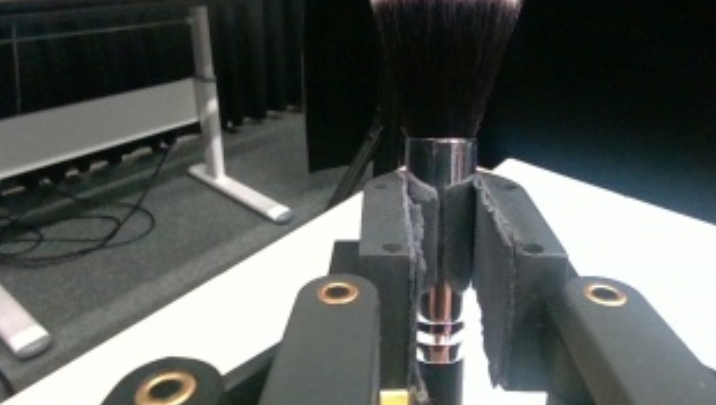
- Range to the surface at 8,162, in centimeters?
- 141 cm
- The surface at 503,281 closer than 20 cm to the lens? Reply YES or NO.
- YES
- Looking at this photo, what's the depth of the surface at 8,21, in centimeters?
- 77 cm
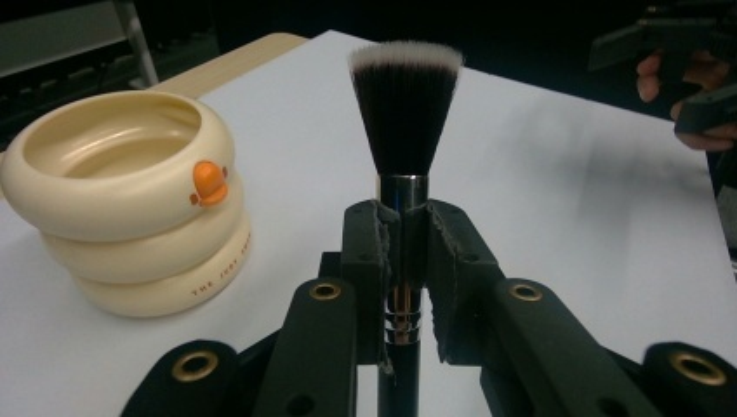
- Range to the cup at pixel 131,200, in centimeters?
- 16 cm
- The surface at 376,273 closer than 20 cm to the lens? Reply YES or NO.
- YES
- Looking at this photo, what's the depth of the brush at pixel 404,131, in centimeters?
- 8 cm
